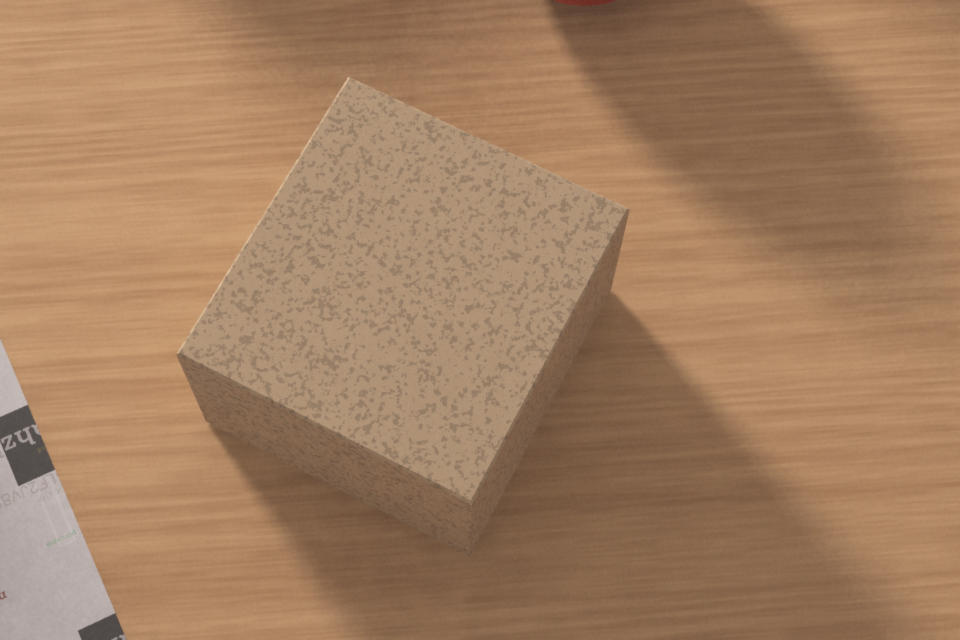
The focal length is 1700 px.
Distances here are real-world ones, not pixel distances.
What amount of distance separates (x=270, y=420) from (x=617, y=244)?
4.88 inches

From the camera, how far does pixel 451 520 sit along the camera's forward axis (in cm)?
52.7

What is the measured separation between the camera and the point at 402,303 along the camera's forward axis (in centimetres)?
51.8

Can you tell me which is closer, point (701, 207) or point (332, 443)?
point (332, 443)

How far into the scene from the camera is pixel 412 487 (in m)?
0.514

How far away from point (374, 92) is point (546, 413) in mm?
123

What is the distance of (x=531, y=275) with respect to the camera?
0.522 m

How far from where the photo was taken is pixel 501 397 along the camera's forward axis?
0.508 meters

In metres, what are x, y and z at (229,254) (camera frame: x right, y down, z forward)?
(-0.088, -0.023, 0.597)

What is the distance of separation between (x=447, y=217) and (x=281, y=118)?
0.376ft

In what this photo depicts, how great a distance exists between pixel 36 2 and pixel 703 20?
0.248m

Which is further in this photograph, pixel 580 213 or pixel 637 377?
pixel 637 377

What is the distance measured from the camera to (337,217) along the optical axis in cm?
52.8

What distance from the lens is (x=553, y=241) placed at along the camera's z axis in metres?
0.526

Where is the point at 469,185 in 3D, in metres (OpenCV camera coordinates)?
(-0.003, -0.042, 0.533)

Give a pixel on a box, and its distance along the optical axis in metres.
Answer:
(405, 313), 0.517 metres

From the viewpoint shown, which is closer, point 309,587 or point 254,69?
point 309,587

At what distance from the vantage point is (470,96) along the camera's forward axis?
62.1 centimetres
